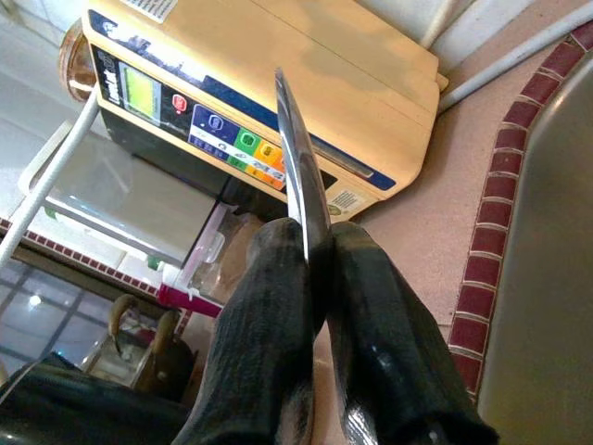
Q: the depth at the surface at 48,165 (meters)?
A: 0.424 metres
Q: Please tell me the depth of the surface at 557,127 as seen from the camera. Use meters.
A: 0.235 metres
Q: The surface at 326,91 to the surface at 42,184, how far (meters)?
A: 0.314 metres
Q: What distance is there between the surface at 359,414 and the surface at 86,327 (meters)?
A: 0.967 metres
Q: Give me the depth of the surface at 86,327. Use meters.
A: 0.863 metres
Q: How far does the surface at 326,91 lie from the point of view of this shot (meters)?
A: 0.277 metres
Q: Find the real distance, not the image one, between the surface at 557,127 and the surface at 352,148. Use meters.
A: 0.133 metres
Q: Out of the surface at 42,184 and the surface at 359,414, which is closer in?
A: The surface at 359,414
